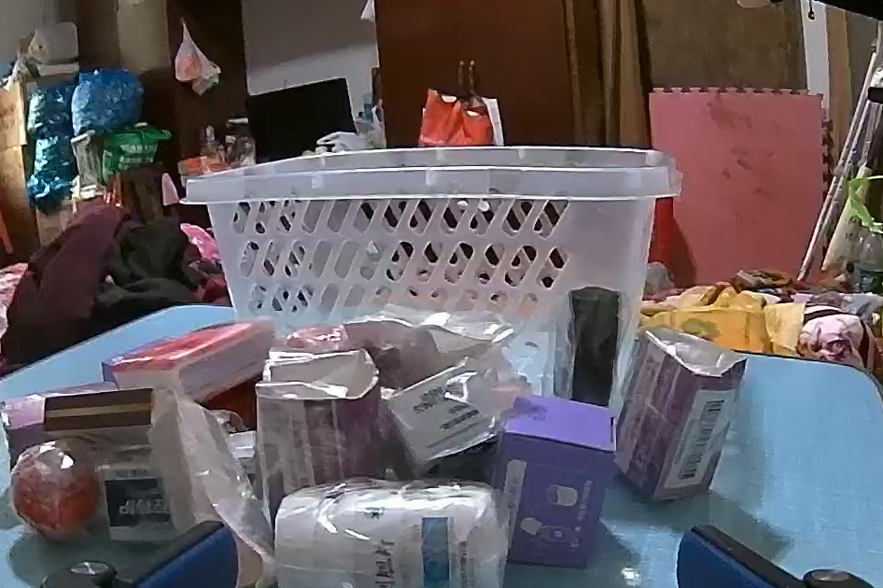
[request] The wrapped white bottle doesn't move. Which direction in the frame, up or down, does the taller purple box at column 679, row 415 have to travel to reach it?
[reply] down
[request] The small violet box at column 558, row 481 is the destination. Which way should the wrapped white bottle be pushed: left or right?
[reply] right
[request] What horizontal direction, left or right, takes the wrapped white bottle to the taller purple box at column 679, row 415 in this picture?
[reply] right
